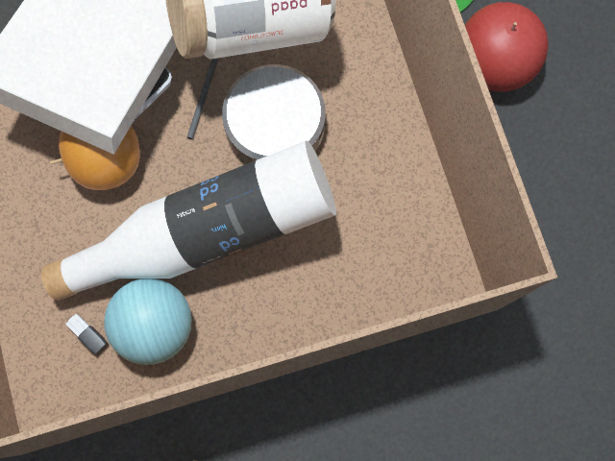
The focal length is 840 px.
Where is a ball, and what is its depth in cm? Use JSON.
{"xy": [147, 321], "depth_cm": 61.8}
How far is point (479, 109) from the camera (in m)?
0.565
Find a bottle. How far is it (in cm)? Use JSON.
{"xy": [204, 223], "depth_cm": 61.2}
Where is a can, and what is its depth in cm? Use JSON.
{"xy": [272, 111], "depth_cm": 68.6}
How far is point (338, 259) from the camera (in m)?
0.695
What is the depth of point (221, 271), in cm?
69.3
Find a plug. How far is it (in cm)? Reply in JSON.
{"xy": [87, 334], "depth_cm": 67.0}
